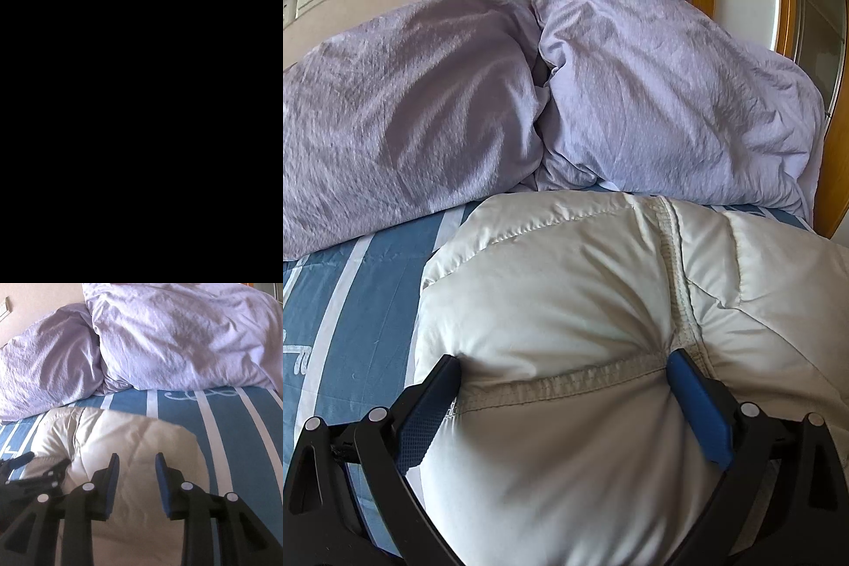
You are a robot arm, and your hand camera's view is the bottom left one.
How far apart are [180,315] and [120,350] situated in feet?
0.542

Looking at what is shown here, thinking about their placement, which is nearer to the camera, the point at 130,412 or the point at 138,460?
the point at 138,460

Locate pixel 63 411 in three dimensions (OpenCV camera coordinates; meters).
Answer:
(-0.129, -0.021, 0.229)

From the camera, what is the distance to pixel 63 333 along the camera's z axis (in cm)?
34.1

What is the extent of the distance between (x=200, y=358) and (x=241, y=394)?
155mm

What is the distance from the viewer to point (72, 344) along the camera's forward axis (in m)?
0.368

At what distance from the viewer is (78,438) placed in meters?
0.194

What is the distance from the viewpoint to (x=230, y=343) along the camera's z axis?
29.7 centimetres

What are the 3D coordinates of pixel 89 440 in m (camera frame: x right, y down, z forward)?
(-0.065, 0.019, 0.181)

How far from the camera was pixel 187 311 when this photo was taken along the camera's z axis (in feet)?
0.873

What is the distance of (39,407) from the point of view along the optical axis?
44.7 cm

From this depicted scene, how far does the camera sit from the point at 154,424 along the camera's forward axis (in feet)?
0.529

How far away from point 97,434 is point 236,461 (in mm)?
237

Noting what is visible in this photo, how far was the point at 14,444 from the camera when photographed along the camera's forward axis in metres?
0.378

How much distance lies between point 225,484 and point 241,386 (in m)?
0.305

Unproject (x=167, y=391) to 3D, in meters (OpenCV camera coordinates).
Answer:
(0.072, -0.091, 0.410)

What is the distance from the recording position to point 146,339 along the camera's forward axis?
311mm

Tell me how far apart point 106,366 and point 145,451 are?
33.8 cm

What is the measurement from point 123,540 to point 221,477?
0.603 ft

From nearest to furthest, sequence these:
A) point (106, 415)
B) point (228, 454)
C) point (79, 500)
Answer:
point (79, 500), point (106, 415), point (228, 454)

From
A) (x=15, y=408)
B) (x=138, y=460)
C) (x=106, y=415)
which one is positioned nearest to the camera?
(x=138, y=460)

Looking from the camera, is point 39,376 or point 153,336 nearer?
point 153,336

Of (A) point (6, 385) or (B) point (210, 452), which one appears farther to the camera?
(A) point (6, 385)
